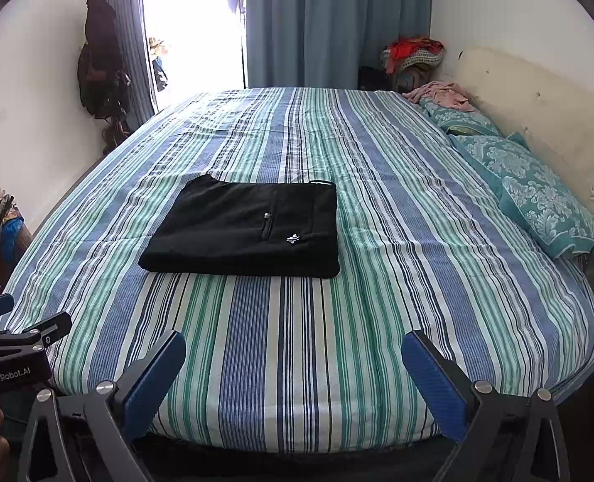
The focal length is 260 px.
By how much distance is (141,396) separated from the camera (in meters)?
0.062

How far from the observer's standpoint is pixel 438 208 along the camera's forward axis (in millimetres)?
547

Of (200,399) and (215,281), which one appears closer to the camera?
(200,399)

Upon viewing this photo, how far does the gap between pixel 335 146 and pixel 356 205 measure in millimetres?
335

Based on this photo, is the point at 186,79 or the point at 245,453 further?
the point at 186,79

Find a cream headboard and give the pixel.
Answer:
(545, 110)

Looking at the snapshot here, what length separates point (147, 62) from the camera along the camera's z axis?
1869 mm

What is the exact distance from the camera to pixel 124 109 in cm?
179.7

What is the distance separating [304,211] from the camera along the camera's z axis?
41.6cm

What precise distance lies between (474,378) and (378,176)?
53.7 cm

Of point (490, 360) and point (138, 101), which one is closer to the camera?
point (490, 360)

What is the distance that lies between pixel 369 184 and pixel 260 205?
31.1 centimetres

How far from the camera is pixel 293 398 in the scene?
248mm

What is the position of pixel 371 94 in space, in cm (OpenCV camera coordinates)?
(47.9, -94.5, 140.0)

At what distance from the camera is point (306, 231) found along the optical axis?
1.257ft

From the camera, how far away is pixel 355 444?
8.84 inches

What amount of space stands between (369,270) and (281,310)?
6.11 inches

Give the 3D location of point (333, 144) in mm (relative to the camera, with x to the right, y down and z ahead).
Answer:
(120, -317, 791)
